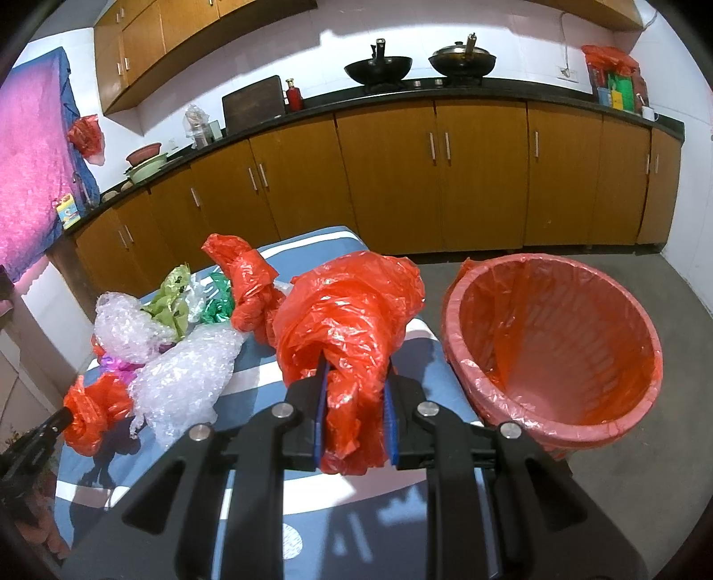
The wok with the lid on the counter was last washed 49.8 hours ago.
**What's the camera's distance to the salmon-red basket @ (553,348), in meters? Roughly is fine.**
Roughly 0.35 m

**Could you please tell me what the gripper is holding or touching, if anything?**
A crumpled red plastic bag

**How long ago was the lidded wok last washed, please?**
49.8 hours ago

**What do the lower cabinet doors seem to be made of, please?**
They seem to be made of wood or a wood-like panel with a brown finish.

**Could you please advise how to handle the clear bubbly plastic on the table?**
Grip it firmly by a bunched-up part and lift slowly, as it is light and may slip or snag on nearby bags.

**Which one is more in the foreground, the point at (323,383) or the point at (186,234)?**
The point at (323,383)

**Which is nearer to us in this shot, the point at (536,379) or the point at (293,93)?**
The point at (536,379)

